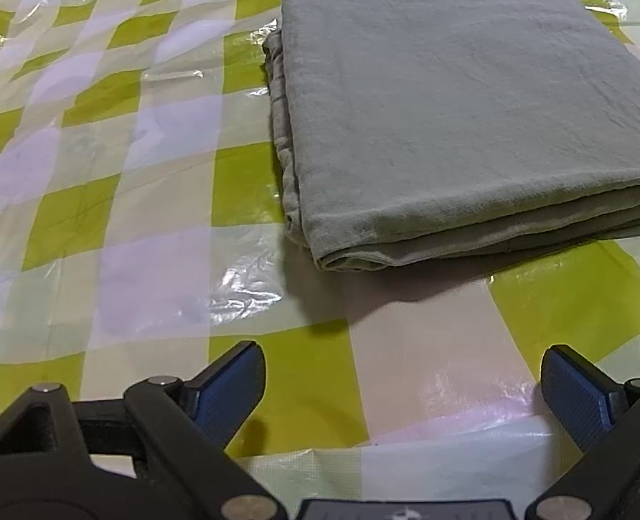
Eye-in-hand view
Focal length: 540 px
- Tell me whether pixel (465, 303) is closer to the camera than pixel (148, 224). (Y/N)
- Y
- At what distance from the camera does pixel (26, 168) appear? No need to be exact.
- Roughly 304 mm.
- I need to know: is pixel (358, 487) nearer the camera than pixel (521, 317) is? (Y/N)
- Y
- Pixel (92, 106) or pixel (464, 302), which one's closer?
- Pixel (464, 302), I think.
- Pixel (92, 106) to pixel (521, 317), how far? No need to be exact.
- 298 mm or so.
- How far from pixel (465, 303) is pixel (26, 168)? No need to be exact.
- I get 277 mm.
- Can you measure pixel (358, 487) to pixel (464, 302)? No need to be exact.
- Approximately 81 mm.
